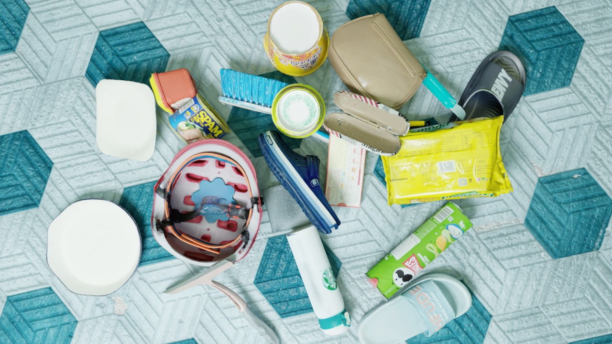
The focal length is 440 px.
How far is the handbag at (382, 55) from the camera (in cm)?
89.9
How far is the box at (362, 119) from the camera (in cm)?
85.0
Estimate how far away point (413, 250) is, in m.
0.860
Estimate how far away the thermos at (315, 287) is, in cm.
90.3
